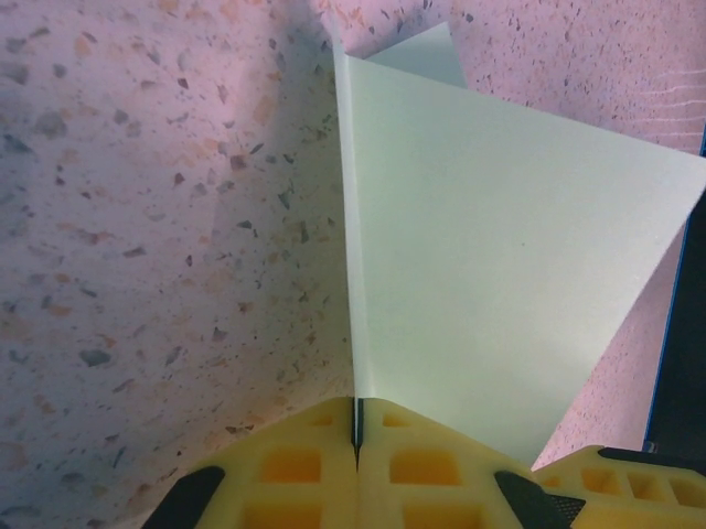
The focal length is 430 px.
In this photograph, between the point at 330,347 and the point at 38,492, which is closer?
the point at 38,492

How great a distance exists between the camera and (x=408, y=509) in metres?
0.056

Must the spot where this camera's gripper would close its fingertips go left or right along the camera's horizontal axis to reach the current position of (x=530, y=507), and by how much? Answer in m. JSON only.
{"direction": "right", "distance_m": 0.021}

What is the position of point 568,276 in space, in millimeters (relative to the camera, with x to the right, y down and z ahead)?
(51, 3, 101)

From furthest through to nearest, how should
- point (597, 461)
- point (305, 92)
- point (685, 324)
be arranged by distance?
point (685, 324) → point (597, 461) → point (305, 92)

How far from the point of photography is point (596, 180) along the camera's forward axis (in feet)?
0.308

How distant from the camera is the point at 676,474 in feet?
0.418

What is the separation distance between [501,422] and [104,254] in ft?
0.348

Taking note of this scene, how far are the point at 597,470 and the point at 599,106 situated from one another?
16.9 centimetres

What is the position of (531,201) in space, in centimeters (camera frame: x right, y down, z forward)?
(4.0, -1.4, 9.6)

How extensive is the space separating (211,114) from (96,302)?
1.44 inches

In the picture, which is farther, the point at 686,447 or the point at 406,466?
the point at 686,447

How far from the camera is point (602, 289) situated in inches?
4.03

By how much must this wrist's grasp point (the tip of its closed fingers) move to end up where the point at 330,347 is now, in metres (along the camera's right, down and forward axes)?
(-0.007, -0.014, 0.012)

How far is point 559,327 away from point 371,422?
58mm

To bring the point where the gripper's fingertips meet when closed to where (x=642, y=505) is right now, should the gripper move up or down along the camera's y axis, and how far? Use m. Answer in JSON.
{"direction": "down", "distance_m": 0.033}

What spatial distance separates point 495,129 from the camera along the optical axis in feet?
0.306

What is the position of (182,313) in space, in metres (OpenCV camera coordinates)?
(-0.031, 0.009, 0.077)

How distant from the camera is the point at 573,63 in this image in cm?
18.0

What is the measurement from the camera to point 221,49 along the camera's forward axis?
2.90 inches

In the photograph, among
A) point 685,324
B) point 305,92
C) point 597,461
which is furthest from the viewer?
point 685,324

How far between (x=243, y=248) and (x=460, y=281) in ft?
0.171

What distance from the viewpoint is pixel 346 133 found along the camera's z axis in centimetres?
9.4

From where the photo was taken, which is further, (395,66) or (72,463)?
(395,66)

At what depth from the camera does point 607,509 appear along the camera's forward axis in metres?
0.118

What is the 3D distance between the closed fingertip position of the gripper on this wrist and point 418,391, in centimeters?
2.7

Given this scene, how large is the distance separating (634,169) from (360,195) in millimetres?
60
